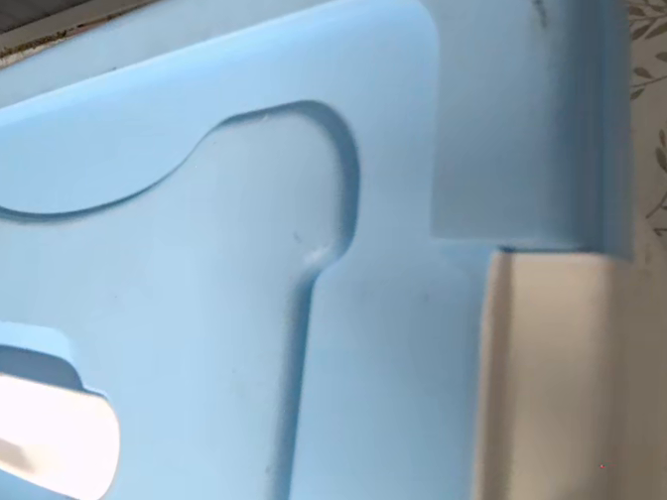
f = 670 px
closest to lens, the spot at pixel [97, 368] or the white latch located at [564, 424] - The white latch located at [564, 424].
line length the blue lid located at [203, 257] to the spot at pixel [419, 303] - 0.06 meters.
which farther the blue lid located at [203, 257] or the spot at pixel [466, 376] - The blue lid located at [203, 257].
